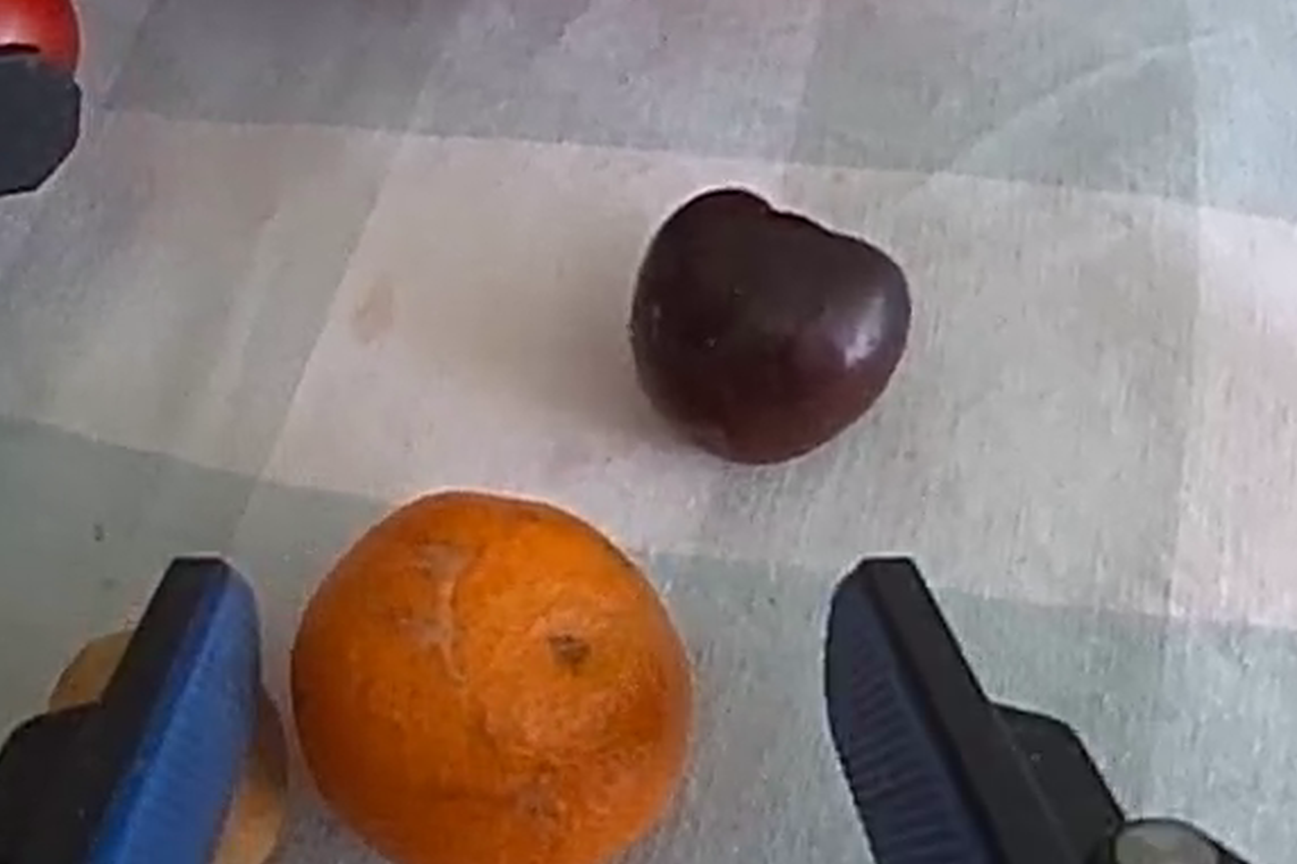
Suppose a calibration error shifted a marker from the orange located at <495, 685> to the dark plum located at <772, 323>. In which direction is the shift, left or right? right
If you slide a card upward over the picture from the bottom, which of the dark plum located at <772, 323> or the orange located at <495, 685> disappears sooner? the orange
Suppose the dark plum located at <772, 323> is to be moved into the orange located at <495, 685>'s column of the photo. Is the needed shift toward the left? yes
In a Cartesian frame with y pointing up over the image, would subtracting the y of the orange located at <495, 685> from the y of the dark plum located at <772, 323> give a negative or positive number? positive
